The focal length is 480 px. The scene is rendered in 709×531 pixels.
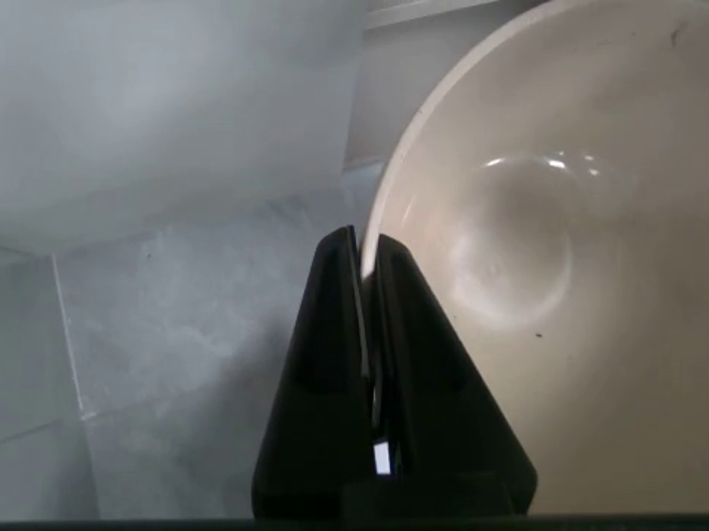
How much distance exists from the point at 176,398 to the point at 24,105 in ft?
1.665

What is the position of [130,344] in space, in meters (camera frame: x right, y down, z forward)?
(-0.337, 0.119, 0.701)

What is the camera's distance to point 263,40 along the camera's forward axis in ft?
1.007

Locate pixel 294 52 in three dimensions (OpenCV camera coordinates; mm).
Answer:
(-41, -146, 330)

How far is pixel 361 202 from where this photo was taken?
0.764 meters

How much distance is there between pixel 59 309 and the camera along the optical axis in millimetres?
688

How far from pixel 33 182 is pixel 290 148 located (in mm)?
237

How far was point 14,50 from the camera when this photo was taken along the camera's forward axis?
0.250 meters

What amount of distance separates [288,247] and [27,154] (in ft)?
1.378

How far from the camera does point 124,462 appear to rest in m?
0.688

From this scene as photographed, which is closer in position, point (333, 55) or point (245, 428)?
point (333, 55)

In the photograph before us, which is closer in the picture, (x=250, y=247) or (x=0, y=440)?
(x=0, y=440)

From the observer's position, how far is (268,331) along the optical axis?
28.56 inches

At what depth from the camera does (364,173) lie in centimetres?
75.4

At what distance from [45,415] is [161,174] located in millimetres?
399

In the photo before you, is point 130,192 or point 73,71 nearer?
point 73,71

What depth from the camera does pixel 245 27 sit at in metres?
0.289
